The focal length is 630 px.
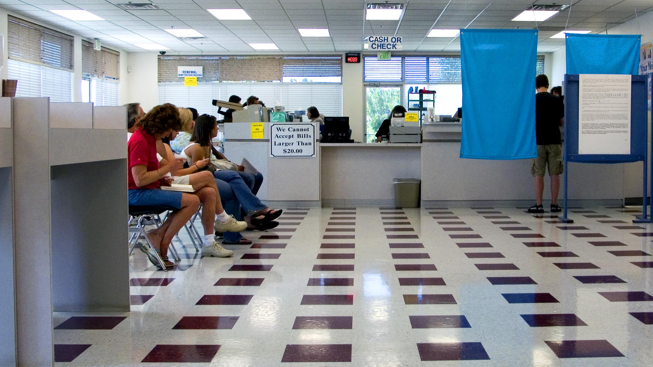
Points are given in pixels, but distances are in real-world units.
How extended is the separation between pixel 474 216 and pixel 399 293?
3.68 m

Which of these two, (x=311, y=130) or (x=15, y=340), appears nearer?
(x=15, y=340)

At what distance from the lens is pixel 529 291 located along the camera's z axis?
3.52m

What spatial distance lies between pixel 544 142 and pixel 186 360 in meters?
5.68

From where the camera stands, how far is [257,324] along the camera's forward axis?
10.0ft

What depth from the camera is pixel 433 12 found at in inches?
383

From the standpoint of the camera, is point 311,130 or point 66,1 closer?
point 311,130

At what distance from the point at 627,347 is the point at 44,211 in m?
2.33

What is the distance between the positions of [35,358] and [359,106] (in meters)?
12.6

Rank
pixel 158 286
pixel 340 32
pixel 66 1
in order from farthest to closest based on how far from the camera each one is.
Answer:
pixel 340 32
pixel 66 1
pixel 158 286

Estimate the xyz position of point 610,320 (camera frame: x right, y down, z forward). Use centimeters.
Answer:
(135, 65, 292)

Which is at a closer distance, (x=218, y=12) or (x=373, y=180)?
(x=373, y=180)

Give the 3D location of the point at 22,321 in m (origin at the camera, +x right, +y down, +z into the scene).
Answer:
(-1.11, 0.51, 2.50)

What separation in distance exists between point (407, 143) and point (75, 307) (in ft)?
17.0

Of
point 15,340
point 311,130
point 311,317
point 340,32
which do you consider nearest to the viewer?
point 15,340

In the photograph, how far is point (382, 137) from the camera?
8.84m

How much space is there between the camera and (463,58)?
6.73 m

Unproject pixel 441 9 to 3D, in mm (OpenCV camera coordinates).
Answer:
(1769, -2674, 9518)

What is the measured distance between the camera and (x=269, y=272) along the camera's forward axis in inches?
166

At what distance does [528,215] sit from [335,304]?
4274 millimetres

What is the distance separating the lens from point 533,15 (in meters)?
9.86

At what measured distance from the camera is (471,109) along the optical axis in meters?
6.71

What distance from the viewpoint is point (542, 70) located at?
47.8ft
